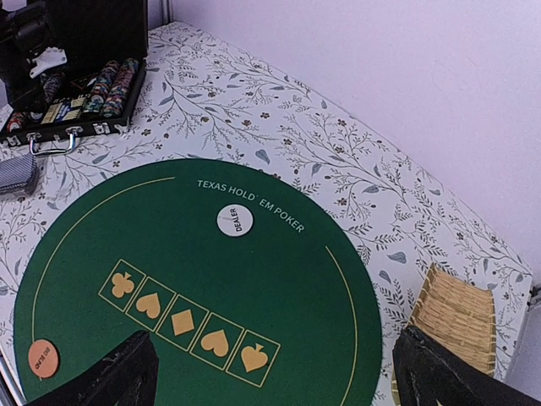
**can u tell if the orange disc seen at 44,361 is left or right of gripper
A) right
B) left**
B

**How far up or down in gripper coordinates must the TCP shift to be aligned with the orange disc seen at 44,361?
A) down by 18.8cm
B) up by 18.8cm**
A

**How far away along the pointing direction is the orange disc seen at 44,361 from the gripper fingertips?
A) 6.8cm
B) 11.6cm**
A

